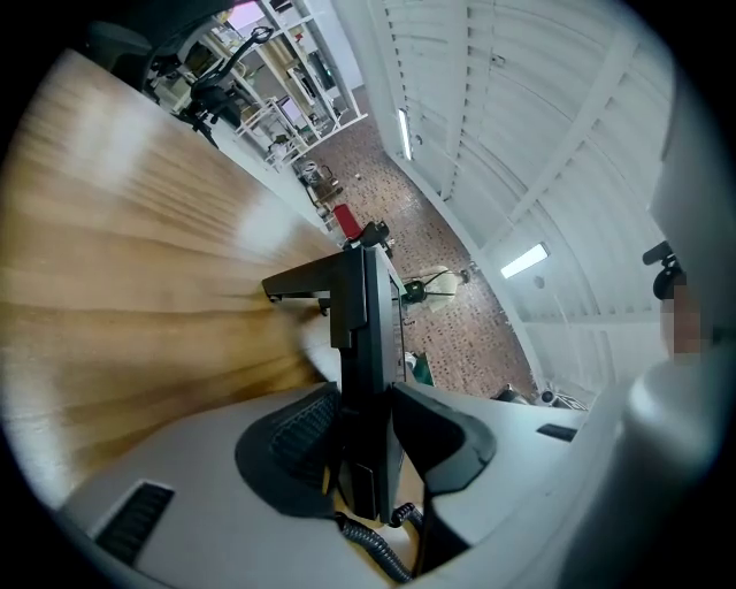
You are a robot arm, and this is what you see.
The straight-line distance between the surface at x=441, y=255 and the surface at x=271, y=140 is 3.82 meters.
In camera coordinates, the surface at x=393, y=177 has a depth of 3.86 meters.
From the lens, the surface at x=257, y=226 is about 0.17 meters away.
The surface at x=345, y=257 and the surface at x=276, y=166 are 3.70 meters apart.
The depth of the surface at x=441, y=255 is 3.34 meters.
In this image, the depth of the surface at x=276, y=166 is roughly 2.54 meters.
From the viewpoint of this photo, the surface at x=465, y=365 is 2.91 meters away.
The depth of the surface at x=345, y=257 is 0.11 meters.
